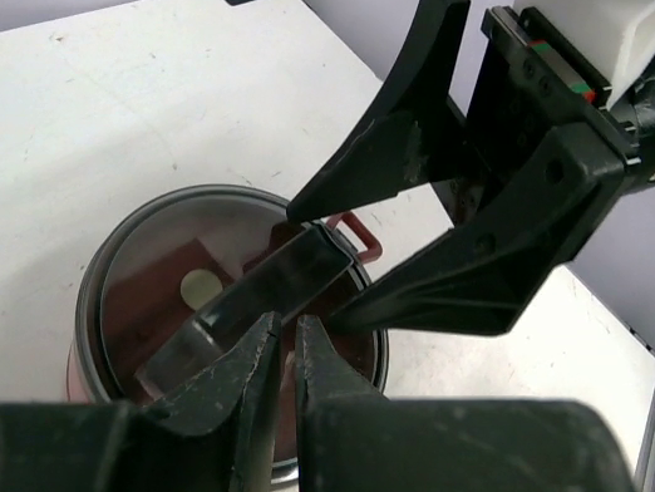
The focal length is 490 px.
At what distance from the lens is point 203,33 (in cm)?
52.6

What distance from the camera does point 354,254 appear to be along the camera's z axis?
0.765ft

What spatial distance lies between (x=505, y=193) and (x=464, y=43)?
0.509 meters

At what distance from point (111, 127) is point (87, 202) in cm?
8.0

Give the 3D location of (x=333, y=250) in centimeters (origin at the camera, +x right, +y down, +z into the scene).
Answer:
(0.2, 0.2, 22.1)

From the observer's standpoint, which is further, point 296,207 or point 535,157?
point 296,207

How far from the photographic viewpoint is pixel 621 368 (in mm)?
575

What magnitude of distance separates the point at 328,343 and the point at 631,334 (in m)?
0.638

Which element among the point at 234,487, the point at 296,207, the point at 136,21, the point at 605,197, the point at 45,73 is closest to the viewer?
the point at 234,487

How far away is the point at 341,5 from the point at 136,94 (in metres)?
0.349

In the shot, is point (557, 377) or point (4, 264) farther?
point (557, 377)

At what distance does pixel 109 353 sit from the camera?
186 mm

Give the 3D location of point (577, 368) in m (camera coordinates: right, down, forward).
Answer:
(0.273, 0.134, 0.539)

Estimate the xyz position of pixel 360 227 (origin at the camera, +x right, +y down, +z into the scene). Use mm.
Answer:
(19, -11, 295)

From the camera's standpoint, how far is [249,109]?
1.638ft

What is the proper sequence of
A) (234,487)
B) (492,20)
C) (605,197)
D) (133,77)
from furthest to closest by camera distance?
(133,77), (492,20), (605,197), (234,487)

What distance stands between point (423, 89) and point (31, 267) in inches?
10.99

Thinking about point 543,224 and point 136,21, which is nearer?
point 543,224

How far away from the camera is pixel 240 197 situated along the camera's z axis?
0.823 ft

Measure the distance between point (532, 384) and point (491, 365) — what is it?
5.4 centimetres

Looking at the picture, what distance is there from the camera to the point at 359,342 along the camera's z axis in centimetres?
23.5

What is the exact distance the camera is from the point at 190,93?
1.553 ft

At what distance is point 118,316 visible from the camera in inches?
7.78
